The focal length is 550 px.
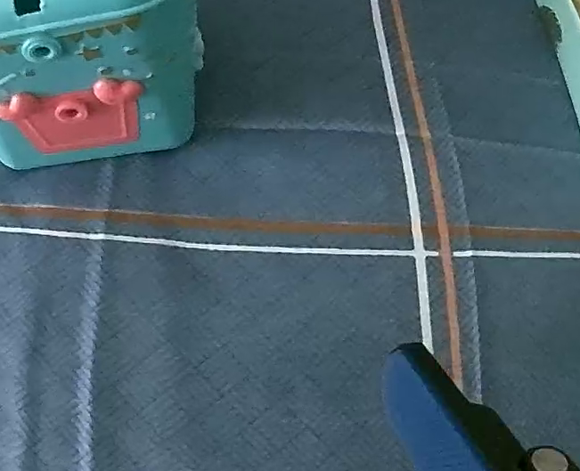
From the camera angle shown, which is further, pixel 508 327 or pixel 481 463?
pixel 508 327

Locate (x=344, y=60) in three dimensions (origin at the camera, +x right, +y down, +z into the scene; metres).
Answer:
(0.022, -0.065, 0.200)

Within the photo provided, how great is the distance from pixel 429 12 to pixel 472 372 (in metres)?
0.146

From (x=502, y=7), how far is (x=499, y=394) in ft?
0.551

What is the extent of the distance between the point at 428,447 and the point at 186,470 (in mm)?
76

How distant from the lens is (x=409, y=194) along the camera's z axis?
0.182m

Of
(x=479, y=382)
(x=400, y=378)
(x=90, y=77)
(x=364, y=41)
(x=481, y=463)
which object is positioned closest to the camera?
(x=481, y=463)

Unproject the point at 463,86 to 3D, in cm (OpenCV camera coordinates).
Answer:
(7.0, -5.6, 20.3)

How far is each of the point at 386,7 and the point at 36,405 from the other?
198 mm

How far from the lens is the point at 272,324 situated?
0.161 metres

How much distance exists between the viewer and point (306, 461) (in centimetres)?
14.7

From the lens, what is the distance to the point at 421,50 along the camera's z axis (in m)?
0.207

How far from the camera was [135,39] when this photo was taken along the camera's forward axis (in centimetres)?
12.1

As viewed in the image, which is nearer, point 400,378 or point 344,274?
point 400,378

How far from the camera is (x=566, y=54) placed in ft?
0.678

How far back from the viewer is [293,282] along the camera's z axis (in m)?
0.166

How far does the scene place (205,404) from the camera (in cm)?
14.9

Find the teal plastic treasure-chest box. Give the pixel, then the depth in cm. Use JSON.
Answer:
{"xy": [56, 4], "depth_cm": 10.3}
